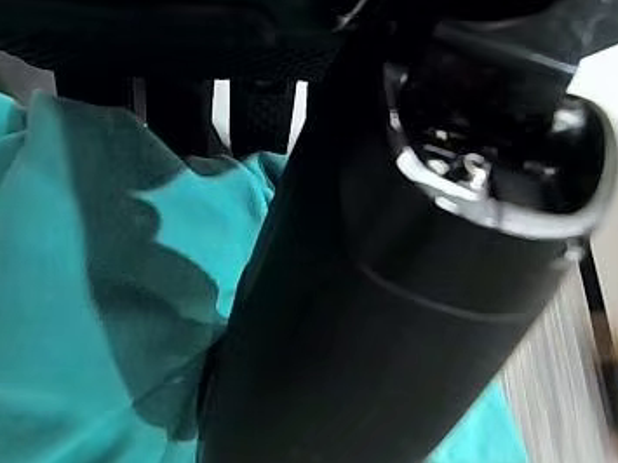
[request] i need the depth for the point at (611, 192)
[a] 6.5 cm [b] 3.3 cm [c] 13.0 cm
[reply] a
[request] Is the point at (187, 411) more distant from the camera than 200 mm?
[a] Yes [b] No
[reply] b
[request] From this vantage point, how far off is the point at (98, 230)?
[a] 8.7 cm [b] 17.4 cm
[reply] a
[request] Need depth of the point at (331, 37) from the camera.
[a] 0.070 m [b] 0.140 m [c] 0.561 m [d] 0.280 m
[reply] a
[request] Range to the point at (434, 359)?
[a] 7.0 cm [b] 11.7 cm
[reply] a
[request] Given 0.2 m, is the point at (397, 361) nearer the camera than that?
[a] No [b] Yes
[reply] b
